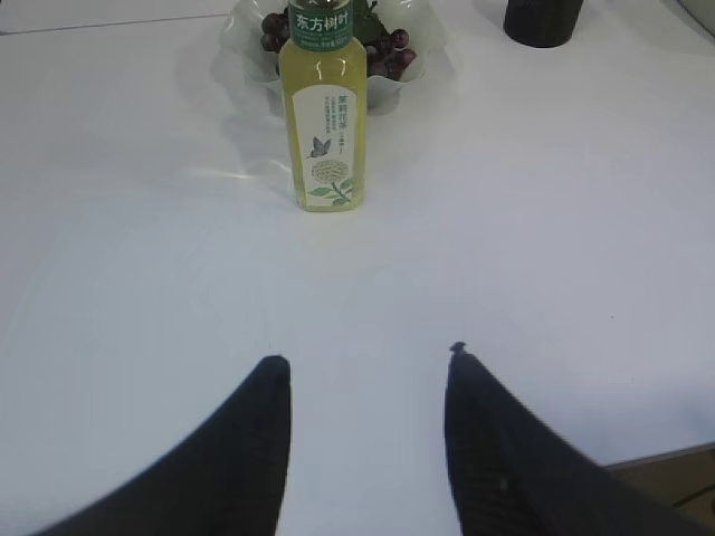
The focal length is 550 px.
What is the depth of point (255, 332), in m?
0.40
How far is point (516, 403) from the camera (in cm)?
9.7
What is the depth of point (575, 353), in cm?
38.9
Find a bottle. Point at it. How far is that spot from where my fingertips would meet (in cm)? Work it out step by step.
Where the fingertips would meet: at (368, 395), depth ≈ 12.0 cm
Bottle: at (324, 60), depth ≈ 36.2 cm
Ahead = object depth - fingertip depth = 36.2 - 12.0 = 24.2 cm
Right of the fingertips ≈ -2.4 cm
Down from the fingertips ≈ -15.6 cm
Total distance = √(ahead² + right² + down²) = √(24.2² + (-2.4)² + (-15.6)²) = 28.9 cm
